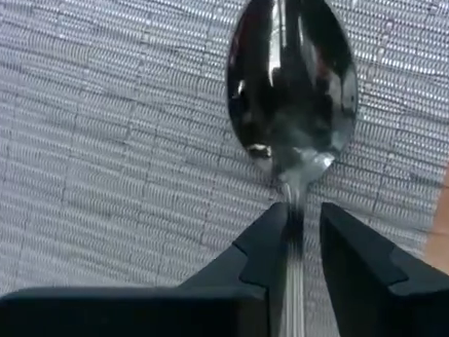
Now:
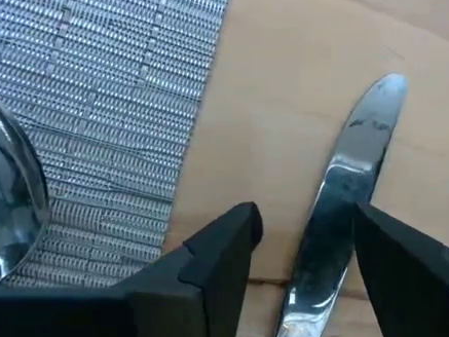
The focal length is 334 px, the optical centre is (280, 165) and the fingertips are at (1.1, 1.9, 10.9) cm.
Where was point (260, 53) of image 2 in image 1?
out of view
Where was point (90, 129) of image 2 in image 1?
[387, 57]
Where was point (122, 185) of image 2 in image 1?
[414, 108]
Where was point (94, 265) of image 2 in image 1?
[386, 180]
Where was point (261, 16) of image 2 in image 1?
out of view
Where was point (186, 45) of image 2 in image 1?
out of view
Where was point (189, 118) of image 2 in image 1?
out of view
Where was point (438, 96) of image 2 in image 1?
out of view
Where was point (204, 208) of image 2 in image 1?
out of view
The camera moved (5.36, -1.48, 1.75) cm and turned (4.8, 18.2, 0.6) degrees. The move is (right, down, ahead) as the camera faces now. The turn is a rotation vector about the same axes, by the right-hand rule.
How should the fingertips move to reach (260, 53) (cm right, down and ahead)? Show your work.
Same point in image 1: out of view, so can't triangulate
Estimated depth ≈ 10.6 cm
Right of the camera = (x − centre x) × depth / focal length = (260 − 280) × 10.6 / 334 = -0.6 cm
Down from the camera = (y − centre y) × depth / focal length = (53 − 165) × 10.6 / 334 = -3.6 cm
From the fingertips = (right, down, depth) − fingertips = (-0.6, -3.6, 10.6) − (1.1, 1.9, 10.9) = (-1.7, -5.5, -0.3) cm
Between the fingers? no
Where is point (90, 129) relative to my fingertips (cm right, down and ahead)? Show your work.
Same point in image 1: (387, 57)
Lens distortion: small
Without the rotation = (387, 57) rotated by (-4.8, -18.2, -0.6) degrees = (275, 91)
Parallax in x = 275 − 90 = 185 px
Pixels from centre = 275 − 280 = -5 px
Depth = (focal length × move right − pixels from centre × move ahead) / parallax = (334 × 5.36 − (-5) × 1.75) / 185 = (1790.24 − (-8.75)) / 185 = 1798.99 / 185 = 9.7 cm
Right of the camera = (x − centre x) × depth / focal length = (90 − 280) × 9.7 / 334 = -5.5 cm
Down from the camera = (y − centre y) × depth / focal length = (129 − 165) × 9.7 / 334 = -1.0 cm
From the fingertips = (right, down, depth) − fingertips = (-5.5, -1.0, 9.7) − (1.1, 1.9, 10.9) = (-6.6, -2.9, -1.2) cm
Between the fingers? no
